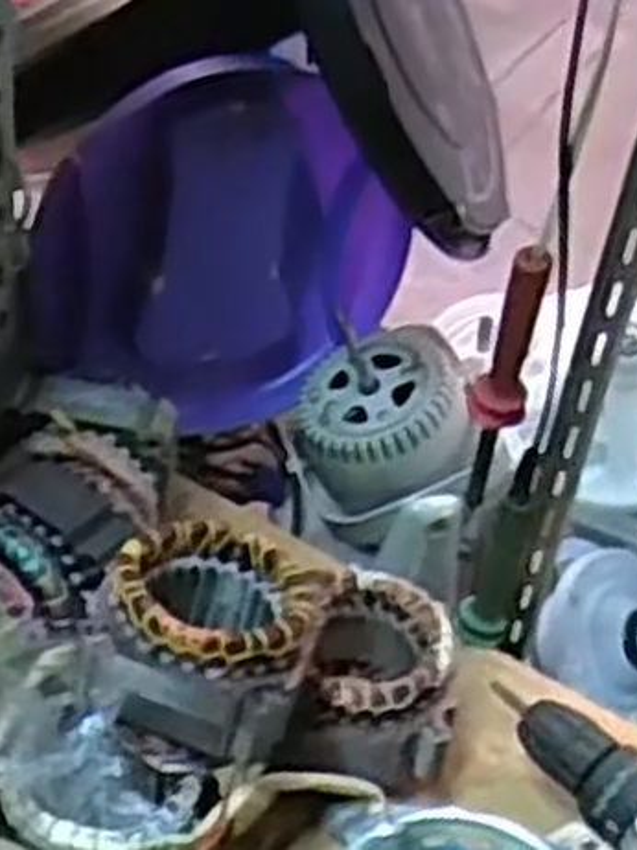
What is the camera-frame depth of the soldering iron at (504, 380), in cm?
75.5
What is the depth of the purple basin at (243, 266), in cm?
97.8
